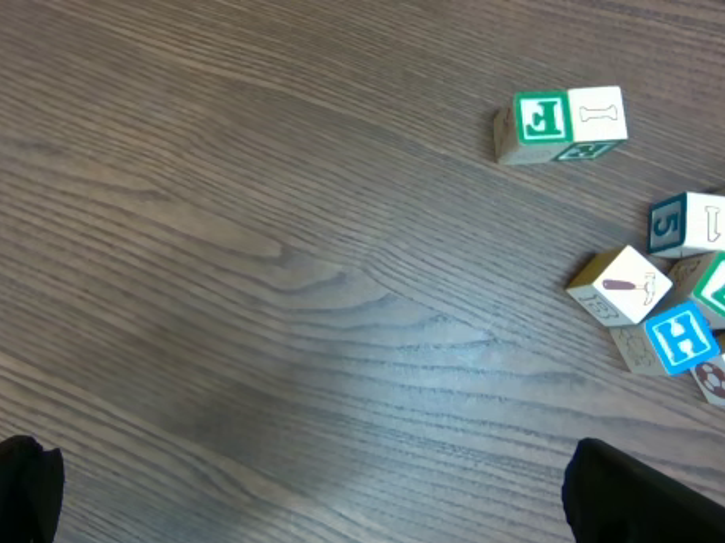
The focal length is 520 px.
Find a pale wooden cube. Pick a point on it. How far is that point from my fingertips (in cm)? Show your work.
Where the fingertips would meet: pixel (287, 469), depth ≈ 9.5 cm
Pale wooden cube: pixel (619, 285), depth ≈ 26.5 cm
Ahead = object depth - fingertip depth = 26.5 - 9.5 = 17.0 cm
Right of the fingertips ≈ 17.1 cm
Down from the fingertips ≈ -3.5 cm
Distance = √(ahead² + right² + down²) = √(17.0² + 17.1² + (-3.5)²) = 24.4 cm
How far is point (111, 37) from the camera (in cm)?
31.9
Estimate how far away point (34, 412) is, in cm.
28.9
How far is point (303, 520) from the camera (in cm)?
28.0
